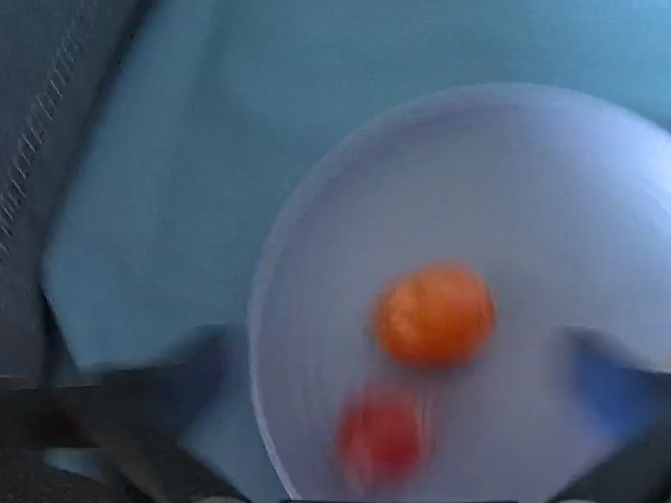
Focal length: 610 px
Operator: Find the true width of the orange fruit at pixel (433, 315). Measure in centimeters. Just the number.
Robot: 4
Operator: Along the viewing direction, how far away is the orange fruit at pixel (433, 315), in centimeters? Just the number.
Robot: 19
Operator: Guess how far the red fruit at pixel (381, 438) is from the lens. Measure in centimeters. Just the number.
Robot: 17
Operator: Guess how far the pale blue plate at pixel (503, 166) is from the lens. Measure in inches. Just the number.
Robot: 10
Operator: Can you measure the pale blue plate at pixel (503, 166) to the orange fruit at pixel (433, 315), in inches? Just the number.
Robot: 3
